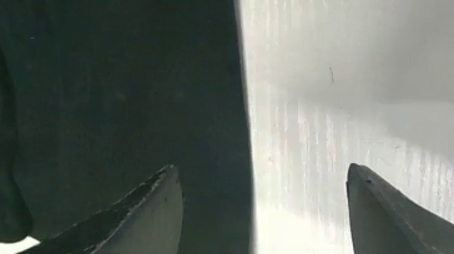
Compared with the jaws, is the black cloth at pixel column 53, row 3 on the left or the right?
left
Distance from the jaw tips to the black cloth along the approach axis?
approx. 97 millimeters
